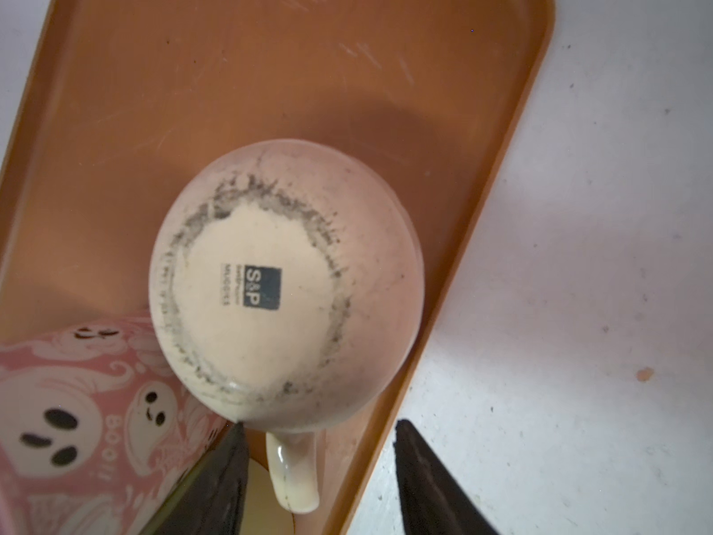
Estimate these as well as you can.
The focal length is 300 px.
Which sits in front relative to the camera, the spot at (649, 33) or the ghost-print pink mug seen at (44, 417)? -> ghost-print pink mug seen at (44, 417)
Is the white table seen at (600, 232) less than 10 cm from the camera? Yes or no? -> No.
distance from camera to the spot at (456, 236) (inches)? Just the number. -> 6.4
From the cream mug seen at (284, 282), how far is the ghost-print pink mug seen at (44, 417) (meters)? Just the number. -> 0.075
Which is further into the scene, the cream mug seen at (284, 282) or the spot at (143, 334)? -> spot at (143, 334)
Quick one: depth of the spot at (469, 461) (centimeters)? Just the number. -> 17.0
